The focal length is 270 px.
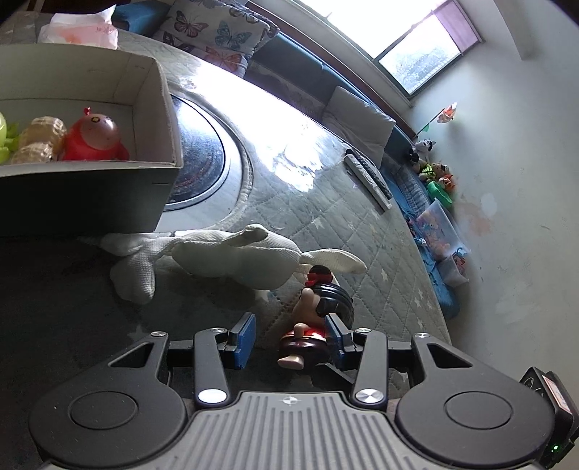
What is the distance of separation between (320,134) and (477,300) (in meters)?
1.78

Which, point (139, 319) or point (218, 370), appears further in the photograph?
point (139, 319)

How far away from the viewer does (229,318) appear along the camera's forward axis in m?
0.21

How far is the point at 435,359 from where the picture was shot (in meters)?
0.08

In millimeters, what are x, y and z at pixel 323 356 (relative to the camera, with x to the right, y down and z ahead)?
(22, 72, 179)

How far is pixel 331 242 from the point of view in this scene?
363mm

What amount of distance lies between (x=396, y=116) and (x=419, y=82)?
66.3 centimetres

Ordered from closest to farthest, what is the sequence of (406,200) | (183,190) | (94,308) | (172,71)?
(94,308)
(183,190)
(172,71)
(406,200)

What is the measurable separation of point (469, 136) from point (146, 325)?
2.70 meters

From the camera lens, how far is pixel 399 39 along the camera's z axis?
6.454ft

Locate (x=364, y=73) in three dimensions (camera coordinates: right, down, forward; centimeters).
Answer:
(72.3, -181.9, 221.9)

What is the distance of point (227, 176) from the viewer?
30.6 centimetres

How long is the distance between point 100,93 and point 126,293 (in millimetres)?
235

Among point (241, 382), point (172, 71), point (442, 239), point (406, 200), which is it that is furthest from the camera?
point (406, 200)

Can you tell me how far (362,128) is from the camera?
72.55 inches

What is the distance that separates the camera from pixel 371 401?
0.197 ft

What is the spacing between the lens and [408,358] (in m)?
0.09

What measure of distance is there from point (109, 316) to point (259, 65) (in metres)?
1.88

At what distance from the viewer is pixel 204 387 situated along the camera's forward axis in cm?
6.6

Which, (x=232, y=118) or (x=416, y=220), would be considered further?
(x=416, y=220)

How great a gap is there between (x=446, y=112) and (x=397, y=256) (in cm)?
239.9

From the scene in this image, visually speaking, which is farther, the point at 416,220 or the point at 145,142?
the point at 416,220

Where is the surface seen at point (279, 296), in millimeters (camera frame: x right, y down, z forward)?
(-12, 40, 251)
